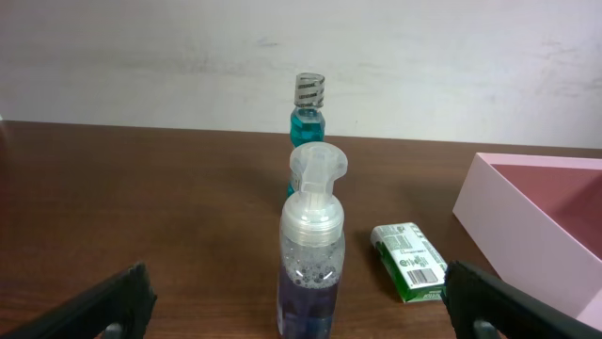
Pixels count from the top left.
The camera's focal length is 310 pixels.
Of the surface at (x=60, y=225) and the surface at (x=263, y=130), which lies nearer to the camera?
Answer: the surface at (x=60, y=225)
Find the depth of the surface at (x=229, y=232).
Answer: ~14.1 inches
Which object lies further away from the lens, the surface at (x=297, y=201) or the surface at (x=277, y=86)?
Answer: the surface at (x=277, y=86)
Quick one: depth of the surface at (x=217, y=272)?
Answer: ~12.0 inches
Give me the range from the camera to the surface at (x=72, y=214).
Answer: ~14.5 inches
